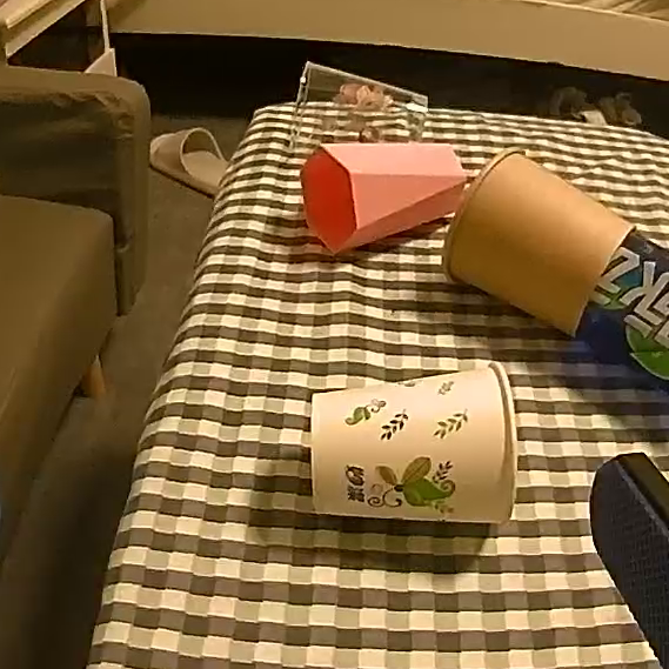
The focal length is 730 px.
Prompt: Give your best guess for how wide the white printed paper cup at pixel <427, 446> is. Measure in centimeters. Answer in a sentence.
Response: Width-wise, the white printed paper cup at pixel <427, 446> comes in at 5.7 centimeters.

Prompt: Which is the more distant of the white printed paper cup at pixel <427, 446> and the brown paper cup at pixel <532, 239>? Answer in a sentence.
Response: Of the white printed paper cup at pixel <427, 446> and the brown paper cup at pixel <532, 239>, the one sitting further away is the brown paper cup.

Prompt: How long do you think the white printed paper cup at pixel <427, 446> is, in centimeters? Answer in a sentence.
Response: Along its longest axis, the white printed paper cup at pixel <427, 446> measures 8.2 centimeters.

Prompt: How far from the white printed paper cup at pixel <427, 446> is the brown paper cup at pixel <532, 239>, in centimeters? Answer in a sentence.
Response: Measured in 3D, the distance from the brown paper cup at pixel <532, 239> to the white printed paper cup at pixel <427, 446> is 15.6 centimeters.

